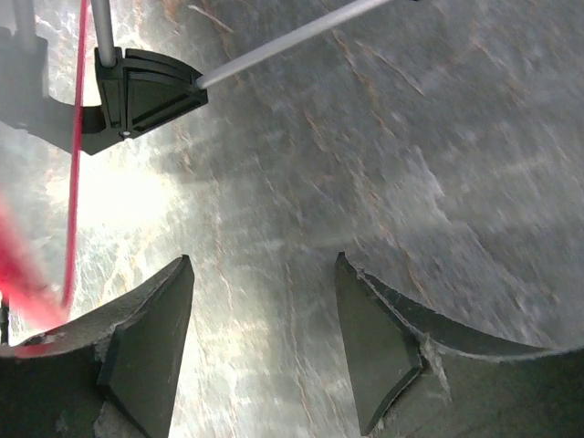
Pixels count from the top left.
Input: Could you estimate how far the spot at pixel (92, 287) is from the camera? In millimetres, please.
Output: That's 207 millimetres.
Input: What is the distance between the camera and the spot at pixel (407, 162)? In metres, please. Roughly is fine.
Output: About 0.15 metres.
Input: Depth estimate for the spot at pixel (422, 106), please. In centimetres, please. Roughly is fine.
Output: 15 centimetres from the camera.
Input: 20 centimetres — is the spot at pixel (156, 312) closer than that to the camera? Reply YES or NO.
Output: YES
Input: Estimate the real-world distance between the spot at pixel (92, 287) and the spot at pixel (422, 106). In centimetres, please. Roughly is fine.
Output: Approximately 18 centimetres.
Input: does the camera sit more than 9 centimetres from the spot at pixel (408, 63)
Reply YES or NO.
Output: YES
